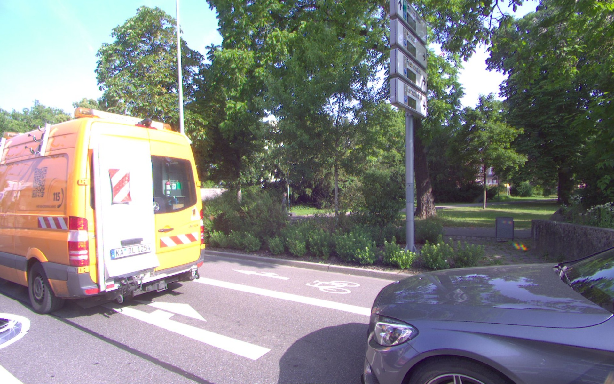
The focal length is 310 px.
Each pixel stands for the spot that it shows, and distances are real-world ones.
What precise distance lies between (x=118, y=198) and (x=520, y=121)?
1396 inches

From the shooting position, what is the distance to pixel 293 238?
816 cm

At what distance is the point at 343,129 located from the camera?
996cm

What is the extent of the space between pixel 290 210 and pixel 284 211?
498 mm

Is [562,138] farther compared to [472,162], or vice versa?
[562,138]

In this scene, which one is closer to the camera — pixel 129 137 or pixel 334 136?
pixel 129 137

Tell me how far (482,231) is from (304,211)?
15.0 meters

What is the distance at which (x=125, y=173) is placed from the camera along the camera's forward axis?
403 cm

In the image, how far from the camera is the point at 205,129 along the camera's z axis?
13.5 meters

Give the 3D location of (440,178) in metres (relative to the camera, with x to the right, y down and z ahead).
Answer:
(15.57, -2.19, 36.77)

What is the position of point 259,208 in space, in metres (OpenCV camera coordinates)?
(-1.35, 0.29, 8.79)

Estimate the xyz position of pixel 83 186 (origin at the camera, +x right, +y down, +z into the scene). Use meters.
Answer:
(-2.72, -0.14, 3.82)

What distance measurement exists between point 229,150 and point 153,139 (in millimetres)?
18848

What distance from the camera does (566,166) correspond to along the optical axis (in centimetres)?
2850

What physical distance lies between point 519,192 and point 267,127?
55.5 m

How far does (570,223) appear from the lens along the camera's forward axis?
6.62m

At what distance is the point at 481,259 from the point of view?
19.5 ft

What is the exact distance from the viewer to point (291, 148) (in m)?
8.61

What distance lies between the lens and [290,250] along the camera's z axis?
7749mm

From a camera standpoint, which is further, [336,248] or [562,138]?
[562,138]

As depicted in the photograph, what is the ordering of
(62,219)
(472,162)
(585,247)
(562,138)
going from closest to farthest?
(62,219) < (585,247) < (472,162) < (562,138)

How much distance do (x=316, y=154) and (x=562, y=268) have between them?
6.35 m

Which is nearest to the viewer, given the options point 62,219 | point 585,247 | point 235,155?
point 62,219
